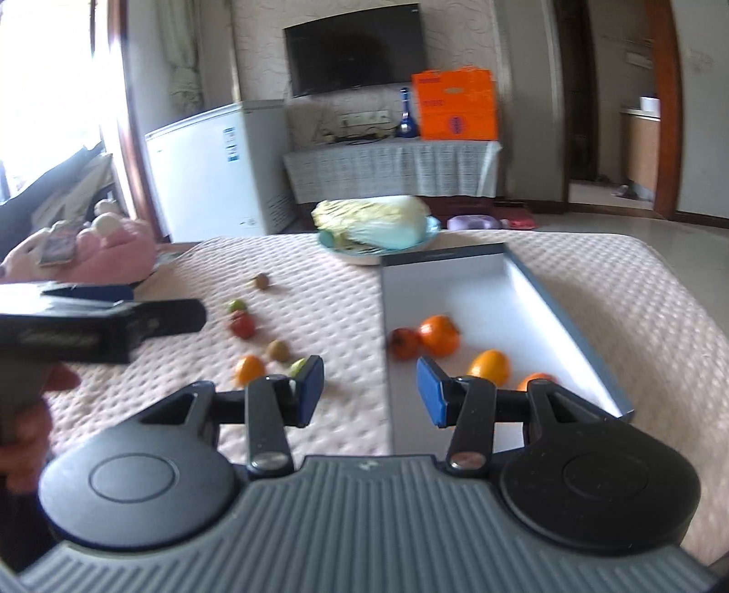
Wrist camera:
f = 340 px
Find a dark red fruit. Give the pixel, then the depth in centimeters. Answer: 403,343, 29.8 cm
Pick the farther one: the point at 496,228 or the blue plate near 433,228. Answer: the point at 496,228
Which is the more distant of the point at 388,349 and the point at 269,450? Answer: the point at 388,349
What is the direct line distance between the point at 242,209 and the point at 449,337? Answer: 183.9 cm
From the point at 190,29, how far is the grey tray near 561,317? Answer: 293.5 cm
